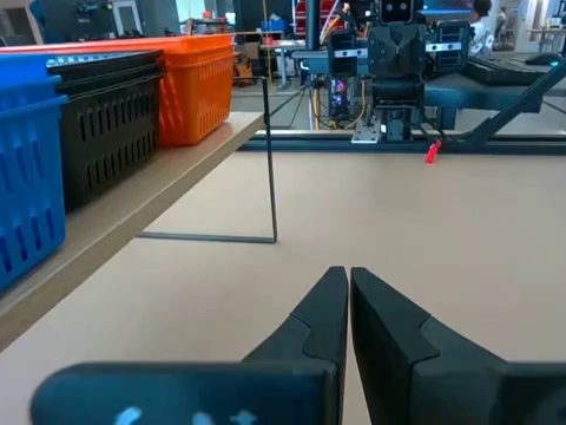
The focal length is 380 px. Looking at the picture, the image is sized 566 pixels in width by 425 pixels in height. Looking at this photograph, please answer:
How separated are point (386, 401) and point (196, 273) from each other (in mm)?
286

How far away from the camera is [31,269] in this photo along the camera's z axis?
14.6 cm

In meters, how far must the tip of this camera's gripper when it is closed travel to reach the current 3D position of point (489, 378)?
0.073

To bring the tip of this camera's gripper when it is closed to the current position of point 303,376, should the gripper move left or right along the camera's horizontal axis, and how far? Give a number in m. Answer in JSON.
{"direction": "left", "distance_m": 0.017}

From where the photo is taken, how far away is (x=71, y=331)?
0.987 feet

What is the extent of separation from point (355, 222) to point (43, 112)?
11.12 inches

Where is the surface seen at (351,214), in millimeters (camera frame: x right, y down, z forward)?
(71, 2, 385)

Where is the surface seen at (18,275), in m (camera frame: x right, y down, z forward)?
(-0.091, 0.022, 0.138)

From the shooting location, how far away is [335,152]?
0.529 metres

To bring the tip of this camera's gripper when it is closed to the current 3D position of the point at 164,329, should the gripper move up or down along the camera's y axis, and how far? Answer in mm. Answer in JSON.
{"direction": "down", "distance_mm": 67}

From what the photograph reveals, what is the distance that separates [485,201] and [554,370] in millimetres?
390

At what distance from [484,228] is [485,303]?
0.323 ft

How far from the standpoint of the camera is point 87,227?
0.585 ft

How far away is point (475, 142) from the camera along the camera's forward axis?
0.493m

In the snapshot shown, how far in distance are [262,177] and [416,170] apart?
0.189 meters

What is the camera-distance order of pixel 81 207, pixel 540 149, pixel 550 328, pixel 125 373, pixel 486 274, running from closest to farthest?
pixel 125 373 < pixel 81 207 < pixel 550 328 < pixel 486 274 < pixel 540 149

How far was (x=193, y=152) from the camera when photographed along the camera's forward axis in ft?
0.883

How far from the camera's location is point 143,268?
352mm

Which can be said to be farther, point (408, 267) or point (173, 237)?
point (173, 237)

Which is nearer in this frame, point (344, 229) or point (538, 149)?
point (344, 229)

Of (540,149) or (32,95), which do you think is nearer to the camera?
(32,95)

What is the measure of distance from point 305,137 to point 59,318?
38.3cm

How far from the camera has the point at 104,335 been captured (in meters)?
0.293

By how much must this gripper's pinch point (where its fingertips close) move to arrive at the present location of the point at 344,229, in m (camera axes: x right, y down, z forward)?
(0.041, -0.004, 0.256)

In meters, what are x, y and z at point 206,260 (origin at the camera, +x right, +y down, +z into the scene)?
(-0.068, 0.043, 0.351)

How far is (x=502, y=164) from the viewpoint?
1.449 ft

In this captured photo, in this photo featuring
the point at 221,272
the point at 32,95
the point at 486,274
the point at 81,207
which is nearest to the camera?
the point at 32,95
